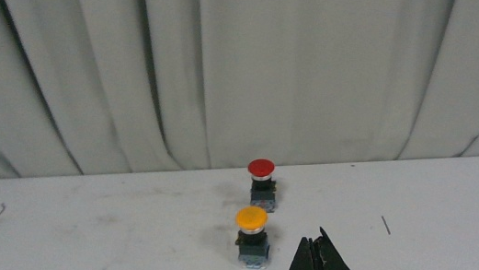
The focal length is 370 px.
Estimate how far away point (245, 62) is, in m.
0.516
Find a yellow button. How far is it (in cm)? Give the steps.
Position in the image: (251, 217)
Edge pixels: (235, 218), (267, 218)
Span in the image = 267 - 235 = 32 px
True span ≈ 3.7 cm
Distance = focal length * true span / span in the image = 370 * 3.7 / 32 = 42.8 cm
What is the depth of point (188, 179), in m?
0.624
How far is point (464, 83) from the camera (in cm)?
54.4
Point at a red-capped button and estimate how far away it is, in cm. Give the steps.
Position in the image: (261, 167)
Edge pixels: (248, 168), (274, 168)
Span in the image = 274 - 248 = 26 px
True span ≈ 3.6 cm
Distance = focal length * true span / span in the image = 370 * 3.6 / 26 = 51.2 cm
